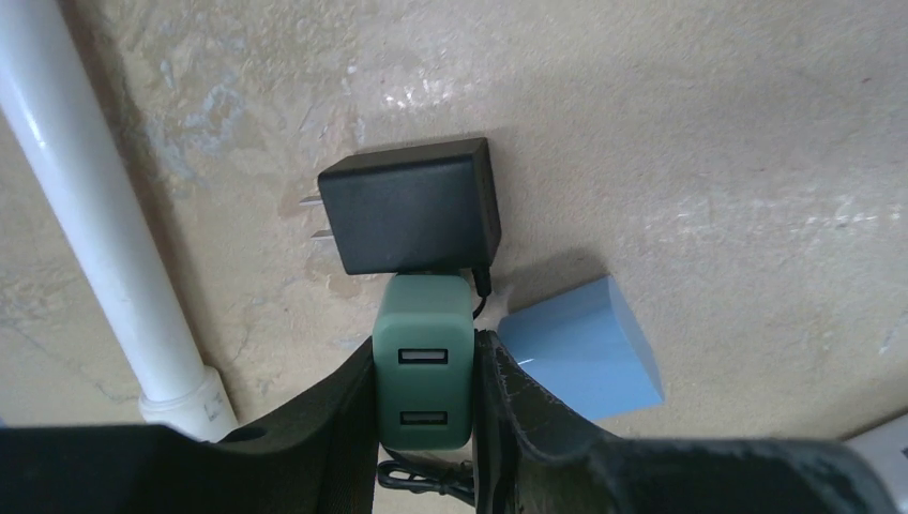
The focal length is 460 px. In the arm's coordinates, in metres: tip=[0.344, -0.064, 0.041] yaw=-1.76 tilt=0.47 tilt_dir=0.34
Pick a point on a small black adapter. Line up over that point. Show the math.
Small black adapter: pixel (408, 197)
Spot straight below the gripper: (436, 336)
Gap right in the picture ~ -0.008 m
Gap up in the picture ~ 0.046 m
Picture right, in the arm's axes = (cos(yaw), sin(yaw)) = (cos(-1.76), sin(-1.76)) = (-0.188, -0.982)
Picture up, in the arm's axes = (-sin(yaw), cos(yaw)) = (0.982, -0.188)
Move = gap right * picture right + gap up * picture up = -0.008 * (-0.188, -0.982) + 0.046 * (0.982, -0.188) = (0.047, -0.001) m
Target = tip + move = (0.344, -0.064) + (0.047, -0.001) = (0.391, -0.065) m
Distance to move = sqrt(0.047**2 + (-0.001)**2) = 0.047 m
Already lined up (within 0.02 m)? 0.047 >= 0.02, so no
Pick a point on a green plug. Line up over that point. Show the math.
Green plug: pixel (424, 323)
Spot straight below the gripper: (436, 336)
Gap right in the picture ~ 0.005 m (measured in the arm's xy plane; from this camera angle, the point appears left of the landing spot)
Gap up in the picture ~ 0.023 m
Picture right, in the arm's axes = (cos(yaw), sin(yaw)) = (cos(-1.76), sin(-1.76)) = (-0.188, -0.982)
Picture up, in the arm's axes = (-sin(yaw), cos(yaw)) = (0.982, -0.188)
Move = gap right * picture right + gap up * picture up = 0.005 * (-0.188, -0.982) + 0.023 * (0.982, -0.188) = (0.022, -0.009) m
Target = tip + move = (0.344, -0.064) + (0.022, -0.009) = (0.366, -0.073) m
Distance to move = sqrt(0.022**2 + (-0.009)**2) = 0.024 m
Already lined up (within 0.02 m)? 0.024 >= 0.02, so no
